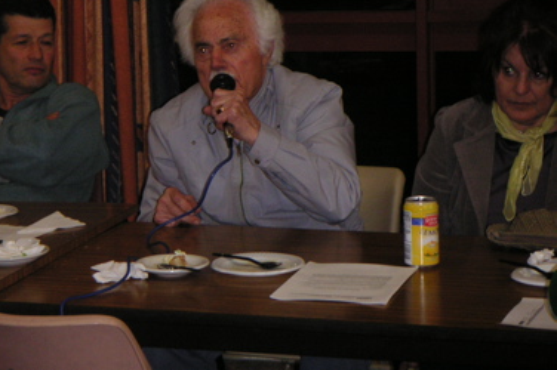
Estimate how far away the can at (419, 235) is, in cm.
386.4
